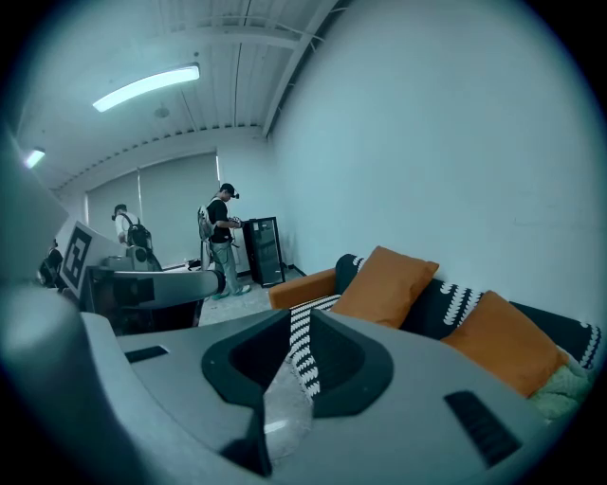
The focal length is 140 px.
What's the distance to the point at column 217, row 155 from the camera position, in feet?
It's about 7.1 ft away.
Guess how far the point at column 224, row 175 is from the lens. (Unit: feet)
The camera is 7.4 ft from the point at column 224, row 175.
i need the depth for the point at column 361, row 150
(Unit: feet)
Somewhere near 2.7 ft.
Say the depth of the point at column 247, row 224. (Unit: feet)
Its depth is about 6.5 ft.
